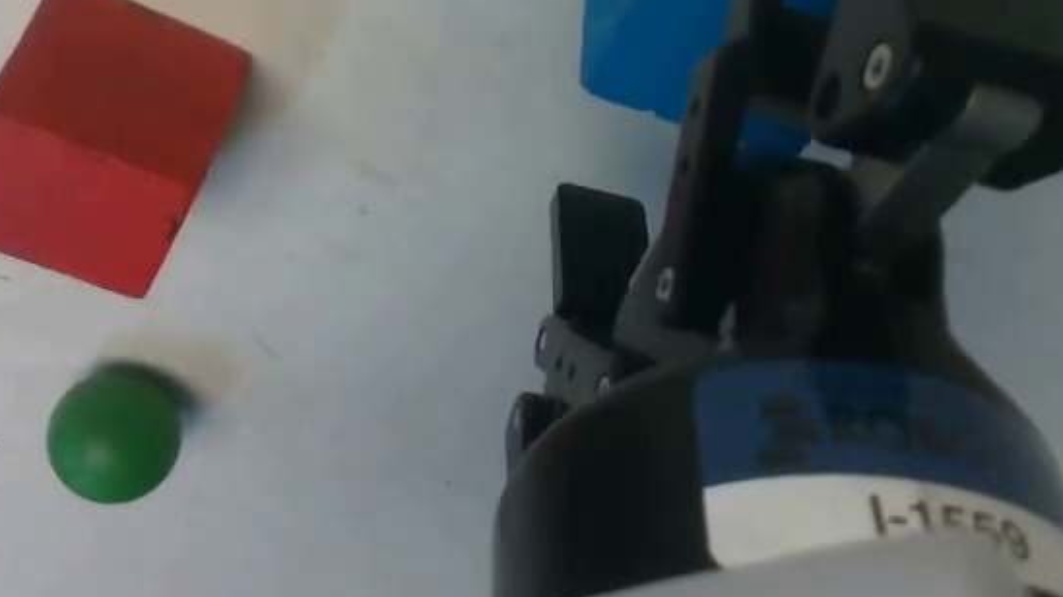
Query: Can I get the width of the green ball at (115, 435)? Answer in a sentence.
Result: The real width of the green ball at (115, 435) is roughly 0.042 metres.
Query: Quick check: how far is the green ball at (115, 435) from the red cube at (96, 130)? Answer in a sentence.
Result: In the real scene, the green ball at (115, 435) and the red cube at (96, 130) are separated by 0.157 metres, point to point.
